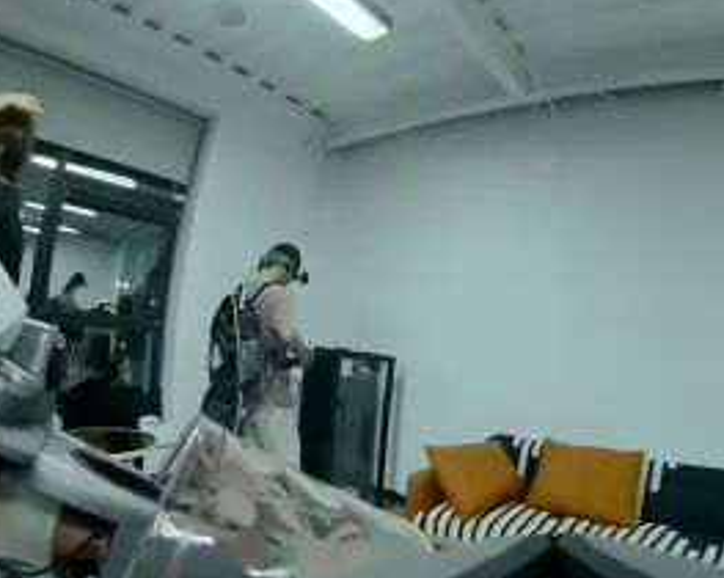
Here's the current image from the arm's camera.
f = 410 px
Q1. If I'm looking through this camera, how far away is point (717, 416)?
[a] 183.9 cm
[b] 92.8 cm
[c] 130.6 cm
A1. c

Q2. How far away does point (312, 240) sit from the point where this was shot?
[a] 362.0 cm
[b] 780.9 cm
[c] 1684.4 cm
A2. a

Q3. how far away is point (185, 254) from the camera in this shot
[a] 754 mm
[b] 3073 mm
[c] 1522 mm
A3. b

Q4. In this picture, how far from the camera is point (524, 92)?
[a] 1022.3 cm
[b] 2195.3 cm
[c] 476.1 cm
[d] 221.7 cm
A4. d

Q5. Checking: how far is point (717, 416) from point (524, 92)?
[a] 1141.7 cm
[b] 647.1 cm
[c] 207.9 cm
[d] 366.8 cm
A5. c

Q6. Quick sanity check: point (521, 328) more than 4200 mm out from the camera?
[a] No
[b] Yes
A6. a

